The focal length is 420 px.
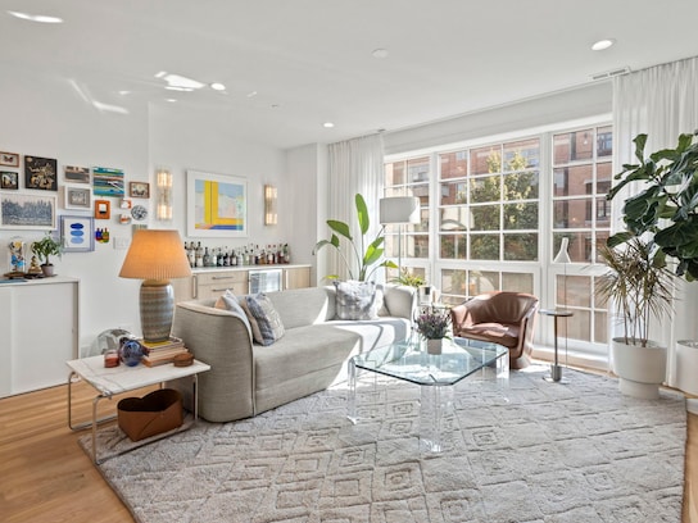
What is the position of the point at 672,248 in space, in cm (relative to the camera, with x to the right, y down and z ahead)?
(200, -8, 265)

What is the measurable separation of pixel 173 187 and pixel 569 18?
4.30 metres

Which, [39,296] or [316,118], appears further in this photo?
[316,118]

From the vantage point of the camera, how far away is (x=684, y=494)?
6.81ft

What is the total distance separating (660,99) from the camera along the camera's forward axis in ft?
11.6

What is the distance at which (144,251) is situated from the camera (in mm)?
2616

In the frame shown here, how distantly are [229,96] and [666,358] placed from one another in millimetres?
4427

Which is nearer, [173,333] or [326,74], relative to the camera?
[173,333]

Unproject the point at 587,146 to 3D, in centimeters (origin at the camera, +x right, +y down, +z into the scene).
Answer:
(239, -115, 428)

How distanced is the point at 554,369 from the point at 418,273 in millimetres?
2234

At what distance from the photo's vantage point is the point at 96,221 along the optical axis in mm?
4009

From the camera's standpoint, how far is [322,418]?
2833 mm

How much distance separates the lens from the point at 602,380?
3655 mm

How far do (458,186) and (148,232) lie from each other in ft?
12.2

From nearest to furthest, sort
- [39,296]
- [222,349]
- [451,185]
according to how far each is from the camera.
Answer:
[222,349] < [39,296] < [451,185]

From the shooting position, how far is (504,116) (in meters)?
4.53

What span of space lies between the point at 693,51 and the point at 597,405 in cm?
278

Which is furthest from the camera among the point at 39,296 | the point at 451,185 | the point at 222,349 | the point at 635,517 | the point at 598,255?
the point at 451,185

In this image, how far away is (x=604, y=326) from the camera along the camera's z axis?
165 inches

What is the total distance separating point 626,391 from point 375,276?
10.4 feet

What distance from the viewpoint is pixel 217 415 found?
8.91 feet

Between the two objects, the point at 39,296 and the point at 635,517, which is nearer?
the point at 635,517

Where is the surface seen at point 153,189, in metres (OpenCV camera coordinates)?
(-2.30, -0.85, 4.86)
